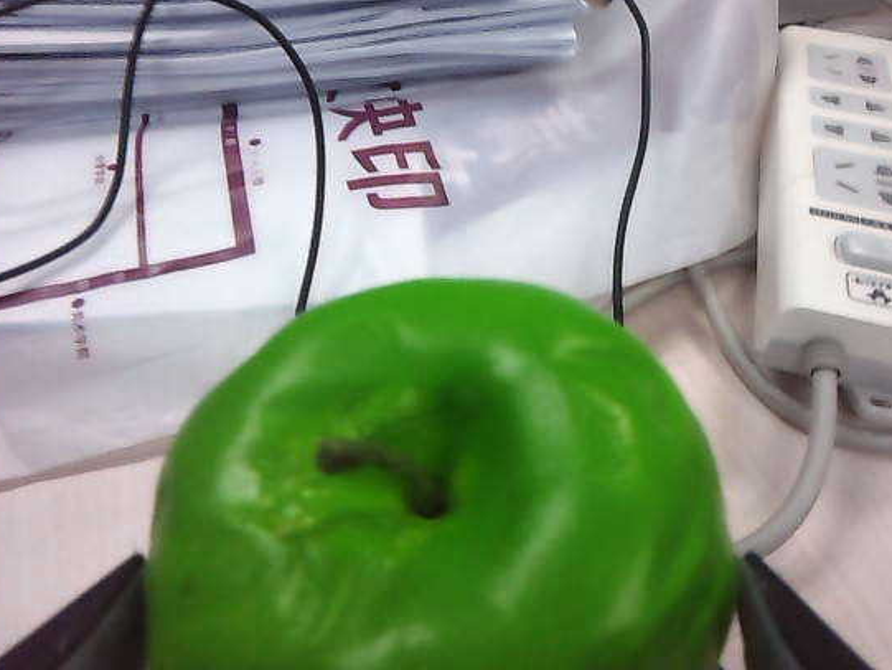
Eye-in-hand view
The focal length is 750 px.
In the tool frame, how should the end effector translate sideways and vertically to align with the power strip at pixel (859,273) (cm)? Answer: Right: 11.0cm, down: 3.8cm.
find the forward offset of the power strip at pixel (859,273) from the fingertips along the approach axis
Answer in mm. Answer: About 134mm.
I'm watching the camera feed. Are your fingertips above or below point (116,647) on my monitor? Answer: Above.
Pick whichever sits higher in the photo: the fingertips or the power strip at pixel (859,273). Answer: The power strip at pixel (859,273).
